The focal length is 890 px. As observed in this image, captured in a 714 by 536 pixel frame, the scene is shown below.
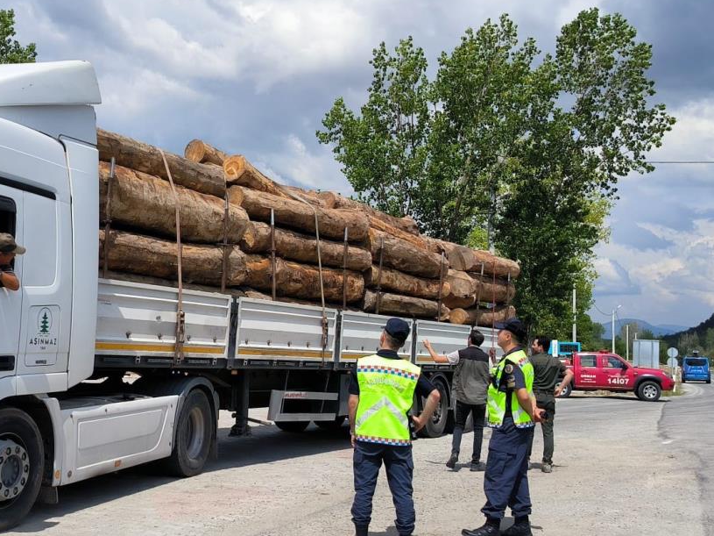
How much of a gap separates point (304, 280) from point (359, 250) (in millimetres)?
1511

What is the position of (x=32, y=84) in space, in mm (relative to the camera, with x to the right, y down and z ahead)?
(-2663, -1504, 7253)

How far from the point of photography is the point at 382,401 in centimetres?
621

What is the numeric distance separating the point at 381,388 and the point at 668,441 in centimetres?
1018

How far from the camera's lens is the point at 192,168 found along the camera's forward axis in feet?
32.4

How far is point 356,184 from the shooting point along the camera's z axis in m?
33.0

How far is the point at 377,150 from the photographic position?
32.4m

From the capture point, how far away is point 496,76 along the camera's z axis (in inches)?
1279

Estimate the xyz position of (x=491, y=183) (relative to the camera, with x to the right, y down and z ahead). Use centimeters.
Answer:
(500, -314, 3346)

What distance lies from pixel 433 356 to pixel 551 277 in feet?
78.2

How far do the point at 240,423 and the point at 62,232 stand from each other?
4.21 metres

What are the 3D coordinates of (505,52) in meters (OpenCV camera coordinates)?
(5.47, -7.96, 33.10)

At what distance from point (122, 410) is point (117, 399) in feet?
1.18

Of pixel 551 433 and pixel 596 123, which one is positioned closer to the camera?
pixel 551 433

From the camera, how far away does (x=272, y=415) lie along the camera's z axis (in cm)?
1127

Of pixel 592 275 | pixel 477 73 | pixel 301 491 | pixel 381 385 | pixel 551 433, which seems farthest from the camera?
pixel 592 275

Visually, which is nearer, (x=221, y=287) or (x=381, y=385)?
(x=381, y=385)

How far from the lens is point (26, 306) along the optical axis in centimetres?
678

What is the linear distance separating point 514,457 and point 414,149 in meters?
27.2

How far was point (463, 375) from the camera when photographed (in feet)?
38.6

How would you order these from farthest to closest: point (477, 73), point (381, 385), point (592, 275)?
point (592, 275)
point (477, 73)
point (381, 385)

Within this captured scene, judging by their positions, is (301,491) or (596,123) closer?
(301,491)

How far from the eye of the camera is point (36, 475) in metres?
6.88
